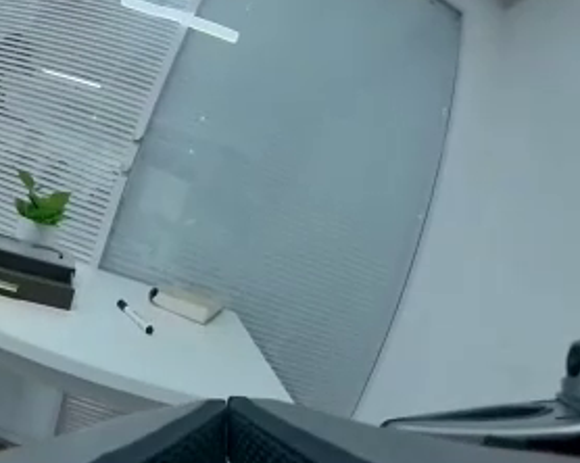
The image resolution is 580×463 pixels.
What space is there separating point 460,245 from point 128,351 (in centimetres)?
123.2

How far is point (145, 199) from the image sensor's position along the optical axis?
3.013 ft

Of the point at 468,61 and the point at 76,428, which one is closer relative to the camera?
the point at 76,428

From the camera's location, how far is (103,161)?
0.870 meters

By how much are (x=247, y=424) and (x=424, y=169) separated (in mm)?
1348

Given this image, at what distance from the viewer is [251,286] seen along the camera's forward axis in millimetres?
1037

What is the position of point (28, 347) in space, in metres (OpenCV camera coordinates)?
(-0.331, 0.148, 0.298)

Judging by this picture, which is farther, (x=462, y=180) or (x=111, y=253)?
(x=462, y=180)

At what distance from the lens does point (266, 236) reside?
105.2 centimetres

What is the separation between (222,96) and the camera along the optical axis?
3.278 ft

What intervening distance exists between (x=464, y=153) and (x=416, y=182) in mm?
285

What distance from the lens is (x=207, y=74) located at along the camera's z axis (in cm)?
98.2

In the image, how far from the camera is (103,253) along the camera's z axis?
867mm

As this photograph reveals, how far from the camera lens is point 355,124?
3.815 ft

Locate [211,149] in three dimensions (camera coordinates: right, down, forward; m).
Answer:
(-0.249, -0.273, 0.989)

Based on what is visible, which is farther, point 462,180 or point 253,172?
point 462,180

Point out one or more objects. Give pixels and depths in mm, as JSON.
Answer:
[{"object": "box", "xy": [5, 272], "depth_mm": 380}]

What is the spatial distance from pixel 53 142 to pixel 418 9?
1609mm
